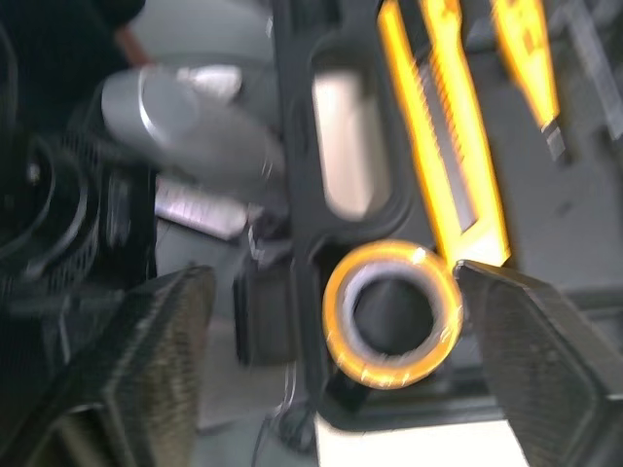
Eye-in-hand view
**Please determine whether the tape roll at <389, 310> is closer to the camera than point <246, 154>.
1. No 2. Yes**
2

